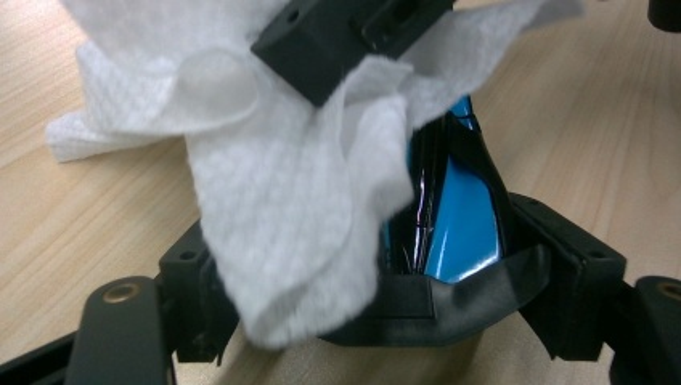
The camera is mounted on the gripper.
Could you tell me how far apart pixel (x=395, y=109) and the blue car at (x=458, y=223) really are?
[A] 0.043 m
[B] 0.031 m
B
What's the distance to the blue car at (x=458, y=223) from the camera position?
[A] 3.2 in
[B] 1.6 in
A
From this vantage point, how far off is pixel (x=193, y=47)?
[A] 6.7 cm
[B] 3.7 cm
A
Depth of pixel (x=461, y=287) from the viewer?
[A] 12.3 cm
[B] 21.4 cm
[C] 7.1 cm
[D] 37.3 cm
C
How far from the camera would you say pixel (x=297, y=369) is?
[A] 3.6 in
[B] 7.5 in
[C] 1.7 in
A
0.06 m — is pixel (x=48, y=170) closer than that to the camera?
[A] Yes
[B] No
B
